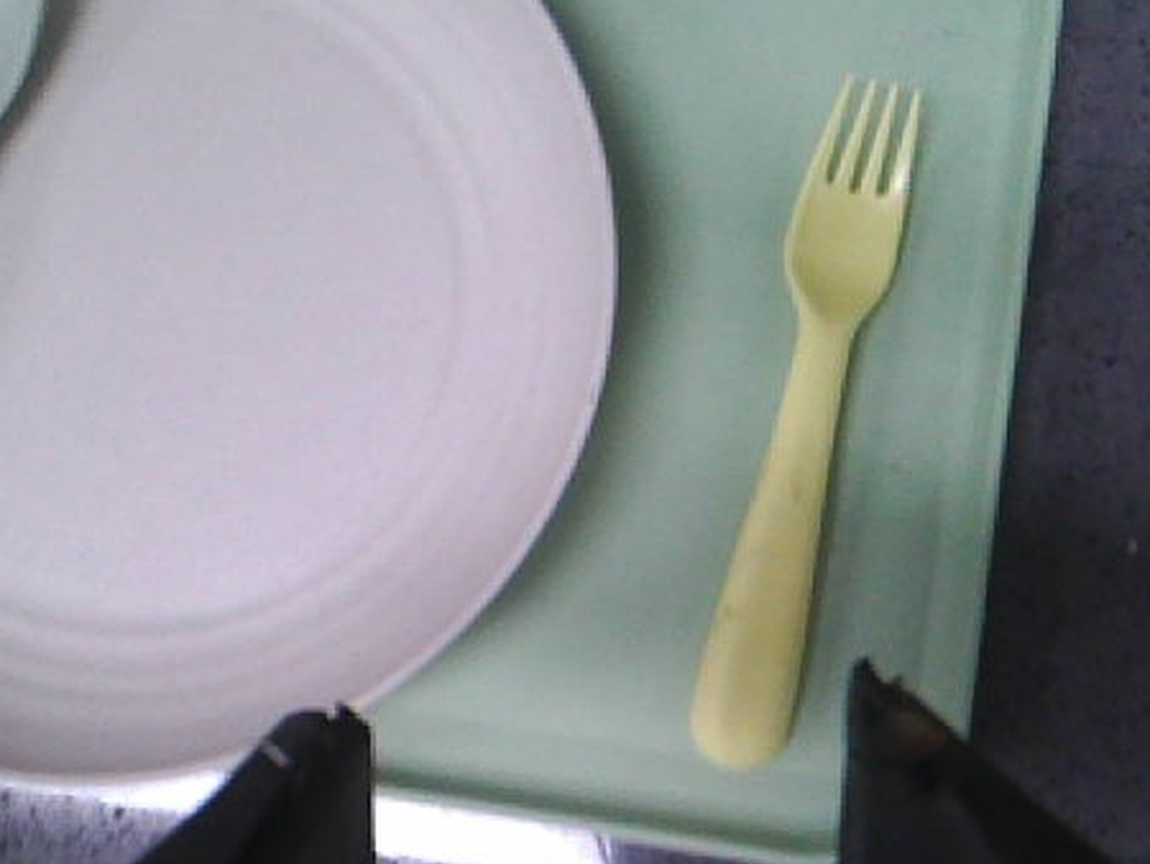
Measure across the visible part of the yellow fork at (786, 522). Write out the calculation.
Physical size: about 16.3 cm
Opposite edges: (737, 768), (874, 84)
Size in pixels = sqrt((874 - 737)^2 + (768 - 84)^2) = 698 px
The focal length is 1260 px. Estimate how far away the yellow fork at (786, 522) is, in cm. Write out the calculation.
Depth = focal length * physical size / size in pixels = 1260 * 16.3 / 698 = 29.4 cm
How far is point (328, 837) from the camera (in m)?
0.101
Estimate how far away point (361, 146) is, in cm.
30.8
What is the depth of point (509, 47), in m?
0.294
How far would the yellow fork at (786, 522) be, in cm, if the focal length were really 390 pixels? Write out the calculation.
Depth = focal length * physical size / size in pixels = 390 * 16.3 / 698 = 9.1 cm
